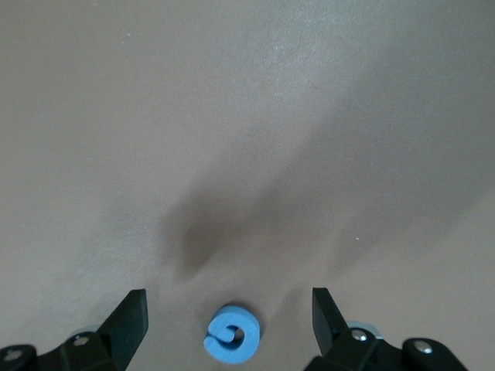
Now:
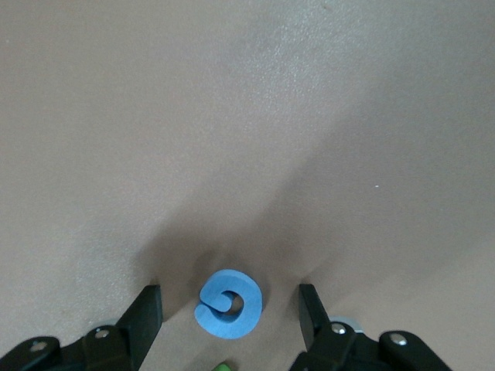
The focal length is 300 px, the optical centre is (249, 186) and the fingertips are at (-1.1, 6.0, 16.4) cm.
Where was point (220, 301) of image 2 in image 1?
[225, 334]
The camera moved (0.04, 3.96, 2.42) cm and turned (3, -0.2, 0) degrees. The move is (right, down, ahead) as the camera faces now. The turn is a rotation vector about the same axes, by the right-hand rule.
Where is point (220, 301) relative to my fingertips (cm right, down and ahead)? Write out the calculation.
In image 1: (225, 334)
Lens distortion: small
Without the rotation = (225, 334) rotated by (-3, 0.2, 0) degrees = (225, 354)
Disparity in y = 354 − 301 = 53 px
Pixels from centre = 354 − 186 = 168 px
Depth = (focal length × move down − pixels from centre × move ahead) / disparity = (300 × 3.96 − 168 × 2.42) / 53 = (1188 − 406.56) / 53 = 781.44 / 53 = 14.7 cm
Right of the camera = (x − centre x) × depth / focal length = (220 − 249) × 14.7 / 300 = -1.4 cm
Down from the camera = (y − centre y) × depth / focal length = (301 − 186) × 14.7 / 300 = 5.6 cm
From the fingertips = (right, down, depth) − fingertips = (-1.4, 5.6, 14.7) − (-1.1, 6.0, 16.4) = (-0.3, -0.4, -1.7) cm
Would the fingertips close on that exact spot? yes
